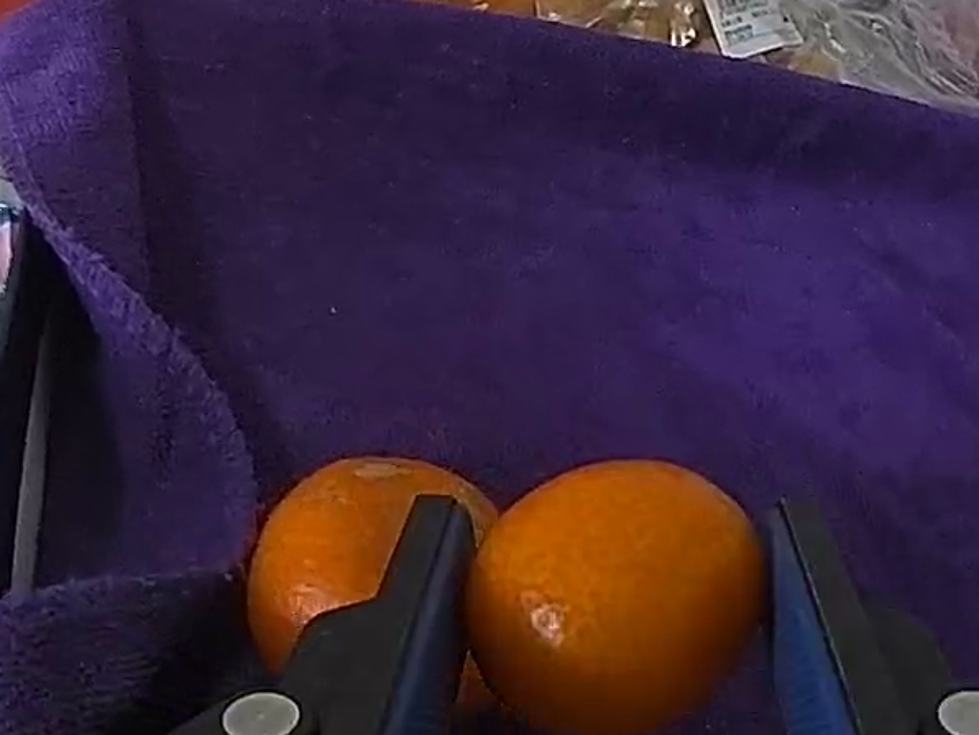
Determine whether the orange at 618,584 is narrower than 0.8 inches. Nope.
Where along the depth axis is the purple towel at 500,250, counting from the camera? 9 inches.
